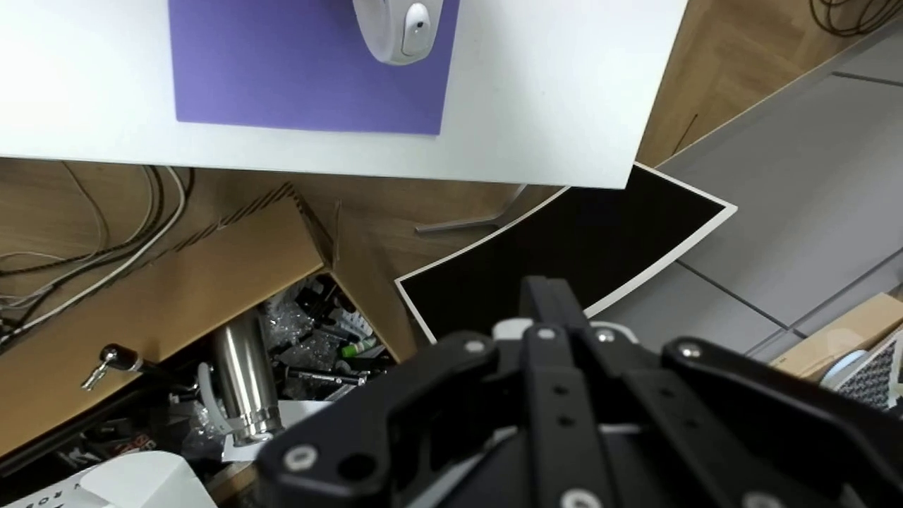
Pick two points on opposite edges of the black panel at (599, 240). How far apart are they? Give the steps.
Physical size ≈ 71.4 cm
Edge pixels: (426, 335), (694, 188)
Size in the image = sqrt((694 - 426)^2 + (335 - 188)^2) = 306 px
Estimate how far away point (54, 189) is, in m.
1.09
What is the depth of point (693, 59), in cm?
153.8
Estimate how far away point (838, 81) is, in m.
1.63
